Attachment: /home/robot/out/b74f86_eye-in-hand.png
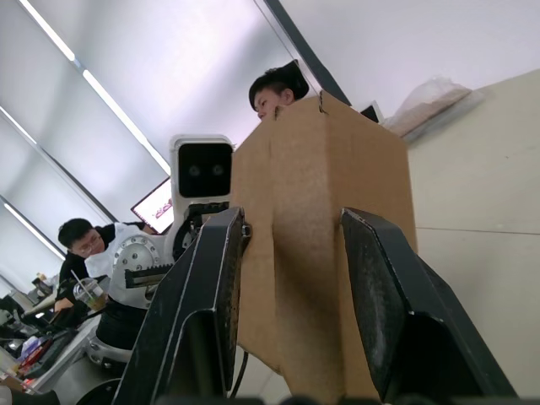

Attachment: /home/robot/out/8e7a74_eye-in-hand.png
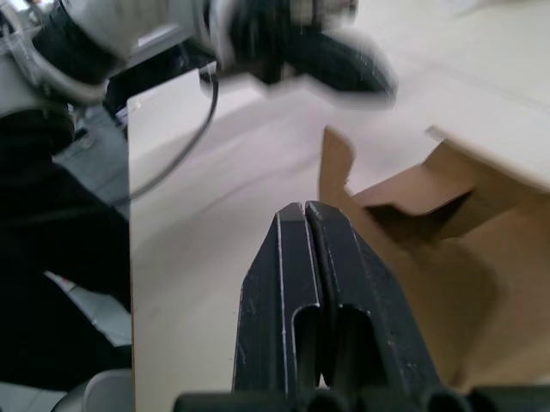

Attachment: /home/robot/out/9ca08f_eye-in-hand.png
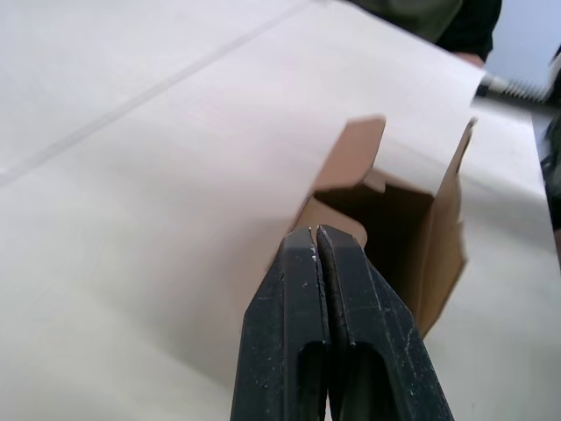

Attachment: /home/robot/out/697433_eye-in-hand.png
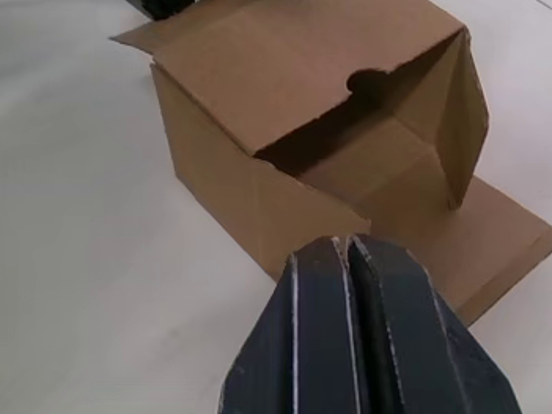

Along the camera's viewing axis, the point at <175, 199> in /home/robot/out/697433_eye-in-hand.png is 10.9 in out.
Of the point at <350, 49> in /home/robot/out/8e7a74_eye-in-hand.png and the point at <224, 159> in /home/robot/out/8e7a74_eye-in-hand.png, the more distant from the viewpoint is the point at <224, 159> in /home/robot/out/8e7a74_eye-in-hand.png.
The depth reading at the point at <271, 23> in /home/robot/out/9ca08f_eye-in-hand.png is 20.0 in.
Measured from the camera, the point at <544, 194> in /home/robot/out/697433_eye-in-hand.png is 10.3 in away.
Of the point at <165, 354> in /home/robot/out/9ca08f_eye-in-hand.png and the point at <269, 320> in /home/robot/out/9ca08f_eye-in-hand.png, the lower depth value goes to the point at <269, 320> in /home/robot/out/9ca08f_eye-in-hand.png.
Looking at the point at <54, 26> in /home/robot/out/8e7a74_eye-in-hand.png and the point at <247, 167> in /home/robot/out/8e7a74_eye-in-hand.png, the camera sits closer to the point at <54, 26> in /home/robot/out/8e7a74_eye-in-hand.png.
